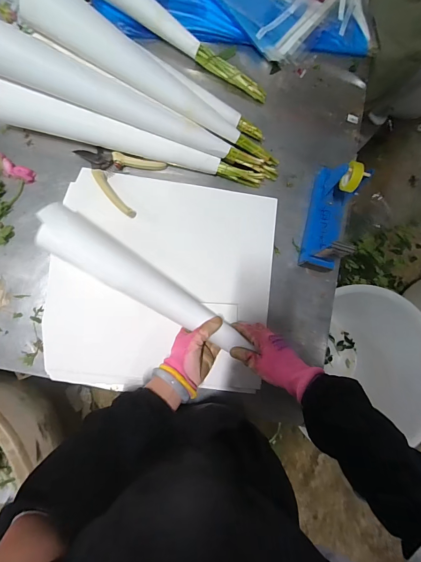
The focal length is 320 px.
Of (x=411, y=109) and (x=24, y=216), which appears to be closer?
(x=24, y=216)

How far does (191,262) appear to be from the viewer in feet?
2.000

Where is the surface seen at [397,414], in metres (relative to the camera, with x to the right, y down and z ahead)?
(0.688, 0.493, 1.169)

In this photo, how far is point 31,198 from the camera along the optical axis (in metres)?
0.579

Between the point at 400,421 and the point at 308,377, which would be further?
the point at 400,421

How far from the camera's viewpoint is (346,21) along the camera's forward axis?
710 mm

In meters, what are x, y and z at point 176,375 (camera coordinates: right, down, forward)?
(-0.047, 0.133, 0.445)

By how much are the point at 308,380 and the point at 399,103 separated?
1.629m

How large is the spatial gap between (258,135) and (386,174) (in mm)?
1157

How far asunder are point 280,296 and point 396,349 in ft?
2.594

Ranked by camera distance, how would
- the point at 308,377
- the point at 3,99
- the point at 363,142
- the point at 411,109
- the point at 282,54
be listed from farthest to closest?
1. the point at 411,109
2. the point at 363,142
3. the point at 282,54
4. the point at 3,99
5. the point at 308,377

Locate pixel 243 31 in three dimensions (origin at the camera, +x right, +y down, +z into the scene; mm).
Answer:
(67, -514, 654)

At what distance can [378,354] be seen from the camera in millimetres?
1244

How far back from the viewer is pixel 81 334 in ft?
1.854

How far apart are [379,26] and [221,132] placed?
18.08 inches

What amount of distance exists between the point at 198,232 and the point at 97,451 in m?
0.394

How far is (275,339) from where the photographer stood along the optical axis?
1.565 ft

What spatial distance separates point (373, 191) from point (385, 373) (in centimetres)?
81.9

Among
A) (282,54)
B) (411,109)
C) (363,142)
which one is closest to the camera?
(282,54)

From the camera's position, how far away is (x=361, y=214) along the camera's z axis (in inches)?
59.30

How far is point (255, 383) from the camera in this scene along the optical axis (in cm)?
58.2

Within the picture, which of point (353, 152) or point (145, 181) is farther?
point (353, 152)

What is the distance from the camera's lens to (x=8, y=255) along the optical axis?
22.02 inches
